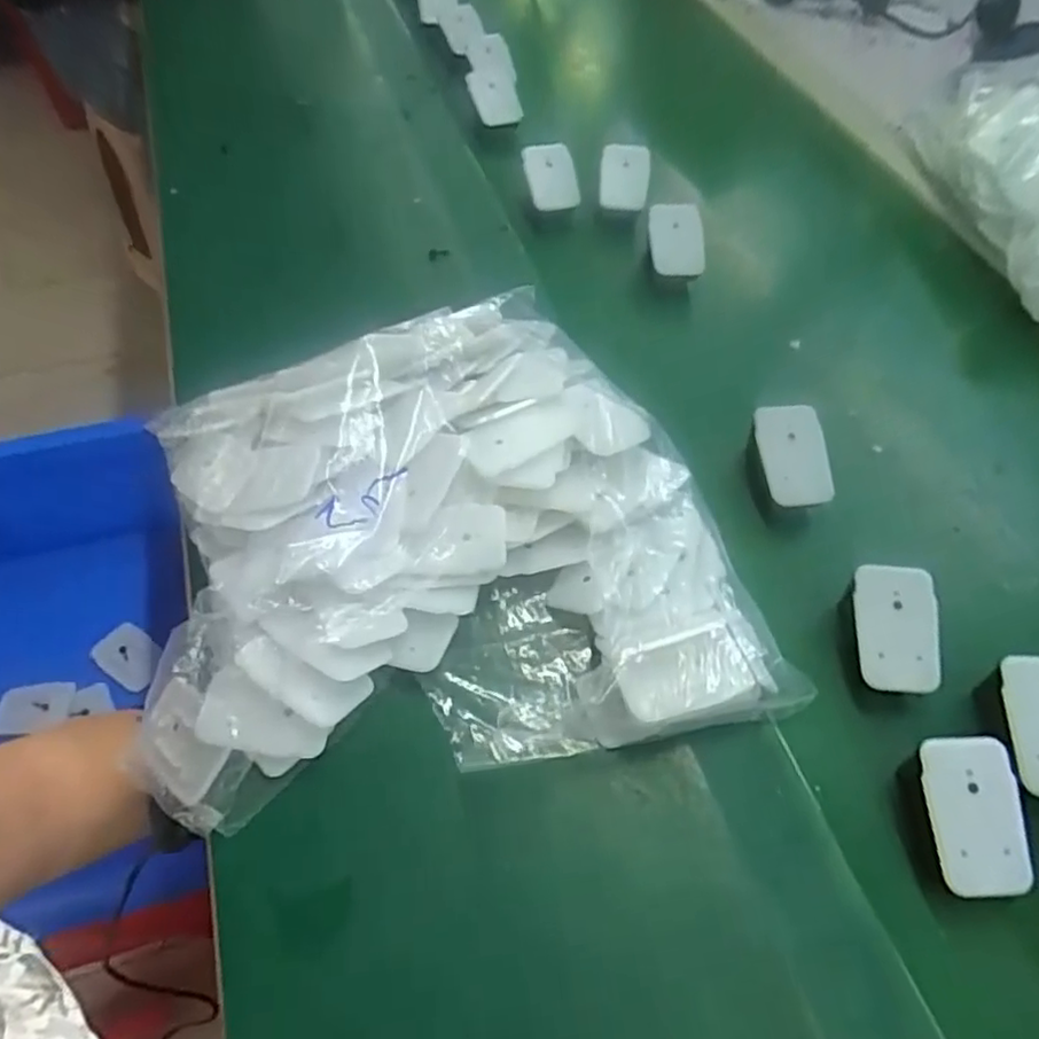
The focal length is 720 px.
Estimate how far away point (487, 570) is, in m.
0.396
